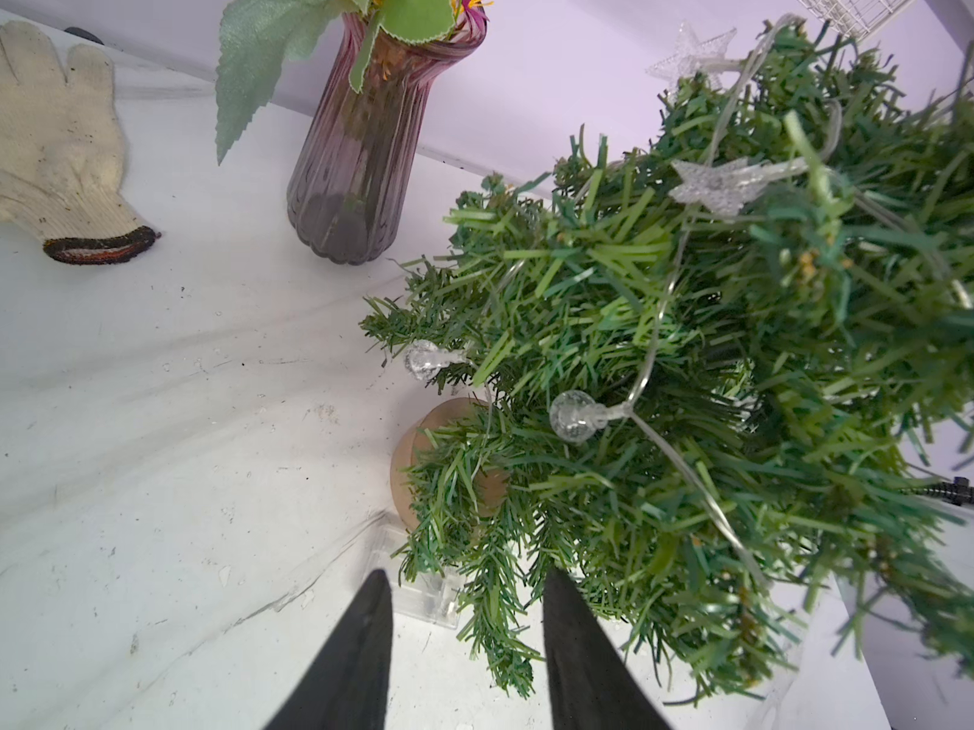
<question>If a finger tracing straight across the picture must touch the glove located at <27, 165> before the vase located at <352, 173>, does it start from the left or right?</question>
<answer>left</answer>
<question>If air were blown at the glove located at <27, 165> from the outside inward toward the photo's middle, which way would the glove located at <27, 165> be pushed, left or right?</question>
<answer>right</answer>
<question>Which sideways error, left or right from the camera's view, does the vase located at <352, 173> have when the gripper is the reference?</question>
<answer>left</answer>
